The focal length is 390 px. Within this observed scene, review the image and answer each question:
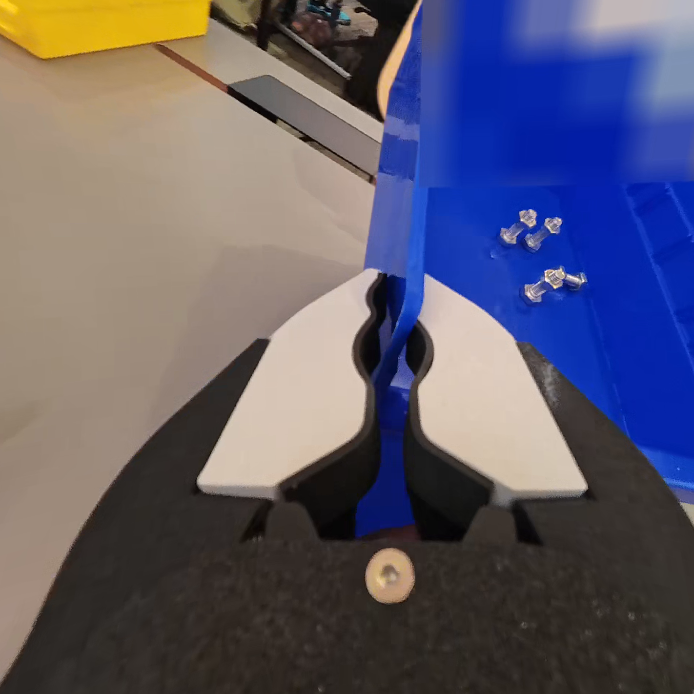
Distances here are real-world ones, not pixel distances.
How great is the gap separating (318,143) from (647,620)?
1.979ft

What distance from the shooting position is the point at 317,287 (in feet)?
1.305

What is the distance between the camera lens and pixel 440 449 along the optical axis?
0.230 ft

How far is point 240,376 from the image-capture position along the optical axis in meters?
0.089

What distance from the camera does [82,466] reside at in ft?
0.890

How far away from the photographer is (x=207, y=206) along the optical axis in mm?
418

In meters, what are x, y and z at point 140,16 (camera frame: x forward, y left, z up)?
(0.521, 0.273, 0.448)

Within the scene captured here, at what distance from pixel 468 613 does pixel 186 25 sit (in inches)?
31.16

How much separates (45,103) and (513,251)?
0.511 meters

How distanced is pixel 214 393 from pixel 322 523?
33 mm

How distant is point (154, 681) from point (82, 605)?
0.017 metres

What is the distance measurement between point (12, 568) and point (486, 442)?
0.274 m

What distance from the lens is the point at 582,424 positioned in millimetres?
71

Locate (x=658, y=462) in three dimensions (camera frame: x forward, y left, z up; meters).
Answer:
(0.166, -0.140, -0.051)

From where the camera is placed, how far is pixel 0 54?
46.1cm

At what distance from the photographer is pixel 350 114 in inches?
24.33

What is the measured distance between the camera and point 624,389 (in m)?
0.238

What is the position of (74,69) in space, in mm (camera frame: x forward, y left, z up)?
(482, 322, 337)
